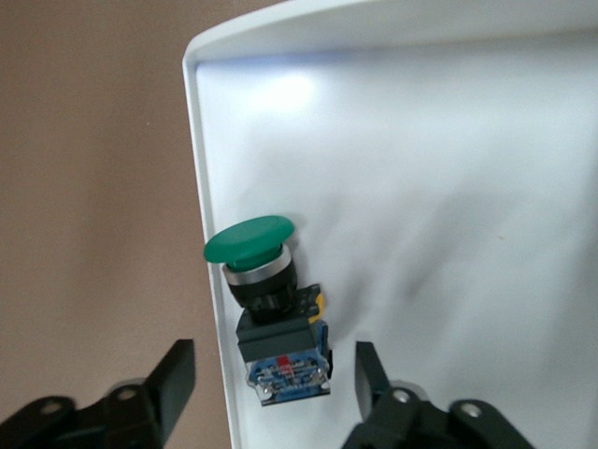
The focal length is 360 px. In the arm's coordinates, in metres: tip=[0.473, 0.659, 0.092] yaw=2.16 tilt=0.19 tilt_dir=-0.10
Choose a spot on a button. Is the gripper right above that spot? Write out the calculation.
Button: pixel (280, 317)
Going straight down, the gripper lands at: (278, 355)
Offset right in the image ≈ 0.001 m
Offset up in the image ≈ 0.018 m
Image right, in the arm's axes = (cos(yaw), sin(yaw)) = (cos(2.16), sin(2.16)) = (-0.556, 0.831)
Image up, in the arm's axes = (-sin(yaw), cos(yaw)) = (-0.831, -0.556)
Move = offset right * image right + offset up * image up = 0.001 * (-0.556, 0.831) + 0.018 * (-0.831, -0.556) = (-0.016, -0.009) m
Goal = tip + move = (0.473, 0.659) + (-0.016, -0.009) = (0.457, 0.650) m
Length of the move = sqrt((-0.016)^2 + (-0.009)^2) = 0.018 m
Lined up (within 0.02 m)? 0.018 < 0.02, so yes
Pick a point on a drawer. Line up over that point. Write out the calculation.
Drawer: pixel (420, 141)
Going straight down, the gripper lands at: (278, 355)
Offset right in the image ≈ 0.062 m
Offset up in the image ≈ 0.095 m
Image right, in the arm's axes = (cos(yaw), sin(yaw)) = (cos(2.16), sin(2.16)) = (-0.556, 0.831)
Image up, in the arm's axes = (-sin(yaw), cos(yaw)) = (-0.831, -0.556)
Move = offset right * image right + offset up * image up = 0.062 * (-0.556, 0.831) + 0.095 * (-0.831, -0.556) = (-0.113, -0.001) m
Goal = tip + move = (0.473, 0.659) + (-0.113, -0.001) = (0.360, 0.658) m
Length of the move = sqrt((-0.113)^2 + (-0.001)^2) = 0.113 m
Lined up before moving (within 0.02 m)? 0.113 >= 0.02, so no
